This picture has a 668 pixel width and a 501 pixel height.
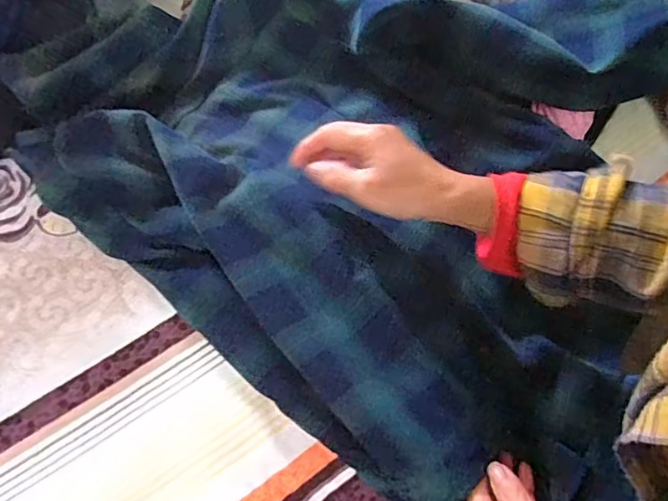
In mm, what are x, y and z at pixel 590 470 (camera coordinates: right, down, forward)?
(215, 183, 430)

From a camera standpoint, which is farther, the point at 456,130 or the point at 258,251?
the point at 456,130

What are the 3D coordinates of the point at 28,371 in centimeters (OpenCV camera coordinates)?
(-27.1, 10.7, 54.4)

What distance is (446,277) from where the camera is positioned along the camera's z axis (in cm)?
48.9

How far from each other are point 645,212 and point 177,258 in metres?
0.40

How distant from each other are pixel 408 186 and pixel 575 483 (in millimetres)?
284

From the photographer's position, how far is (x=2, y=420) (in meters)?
0.53

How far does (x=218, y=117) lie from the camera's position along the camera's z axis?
595 millimetres

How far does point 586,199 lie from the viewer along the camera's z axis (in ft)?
1.19

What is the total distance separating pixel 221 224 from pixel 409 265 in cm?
16.9

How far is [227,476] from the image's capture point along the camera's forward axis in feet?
1.64

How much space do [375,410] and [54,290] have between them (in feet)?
1.13

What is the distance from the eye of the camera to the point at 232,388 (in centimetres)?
51.2

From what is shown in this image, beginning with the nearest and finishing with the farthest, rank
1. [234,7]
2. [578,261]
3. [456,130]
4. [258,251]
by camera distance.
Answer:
1. [578,261]
2. [258,251]
3. [456,130]
4. [234,7]

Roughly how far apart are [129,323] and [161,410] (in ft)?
0.29

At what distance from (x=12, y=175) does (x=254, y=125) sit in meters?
0.27

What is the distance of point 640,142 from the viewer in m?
0.53

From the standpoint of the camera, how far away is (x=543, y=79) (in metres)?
0.50

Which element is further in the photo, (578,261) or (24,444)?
(24,444)

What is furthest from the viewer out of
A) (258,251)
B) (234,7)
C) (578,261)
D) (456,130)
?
(234,7)

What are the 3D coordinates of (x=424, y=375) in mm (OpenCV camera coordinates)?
(77, 103, 444)

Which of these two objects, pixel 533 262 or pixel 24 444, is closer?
pixel 533 262

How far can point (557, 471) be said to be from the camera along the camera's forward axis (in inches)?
17.29
